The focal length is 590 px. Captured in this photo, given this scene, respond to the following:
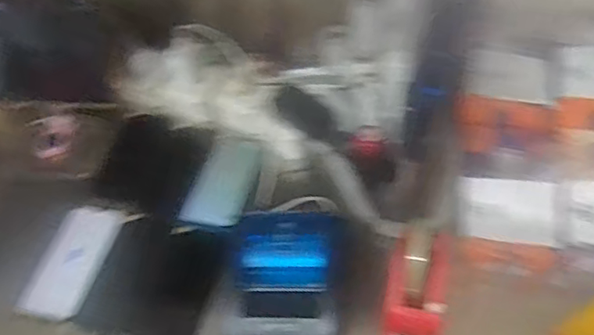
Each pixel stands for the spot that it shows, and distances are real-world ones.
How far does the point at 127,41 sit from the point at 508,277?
0.663m

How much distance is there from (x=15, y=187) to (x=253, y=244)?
39.9cm

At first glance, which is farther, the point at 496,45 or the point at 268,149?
the point at 268,149

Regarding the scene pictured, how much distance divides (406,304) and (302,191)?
0.267 m

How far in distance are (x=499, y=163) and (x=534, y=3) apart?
11.19 inches

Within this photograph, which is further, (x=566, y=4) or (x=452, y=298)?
(x=566, y=4)

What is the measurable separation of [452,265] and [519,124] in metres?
0.207

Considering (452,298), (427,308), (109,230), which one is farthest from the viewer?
(109,230)

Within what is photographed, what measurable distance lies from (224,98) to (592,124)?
1.719 feet

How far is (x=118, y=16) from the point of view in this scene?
0.906 meters

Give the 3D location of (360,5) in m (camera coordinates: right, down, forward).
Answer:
(0.095, -0.243, 0.873)

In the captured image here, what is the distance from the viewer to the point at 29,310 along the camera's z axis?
72.5 cm

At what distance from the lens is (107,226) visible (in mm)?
803

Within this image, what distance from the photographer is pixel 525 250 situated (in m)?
0.687

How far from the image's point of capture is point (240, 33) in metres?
1.055

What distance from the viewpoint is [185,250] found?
2.758 ft

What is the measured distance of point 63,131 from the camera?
0.924 m

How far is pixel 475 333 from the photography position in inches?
27.49

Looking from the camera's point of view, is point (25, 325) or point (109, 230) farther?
point (109, 230)

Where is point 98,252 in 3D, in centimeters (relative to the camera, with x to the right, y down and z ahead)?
(-26.2, 11.2, 78.3)

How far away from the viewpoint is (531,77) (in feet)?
2.412

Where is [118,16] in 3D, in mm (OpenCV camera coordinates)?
(-273, -232, 906)

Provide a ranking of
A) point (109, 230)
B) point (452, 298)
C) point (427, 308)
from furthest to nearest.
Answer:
1. point (109, 230)
2. point (452, 298)
3. point (427, 308)
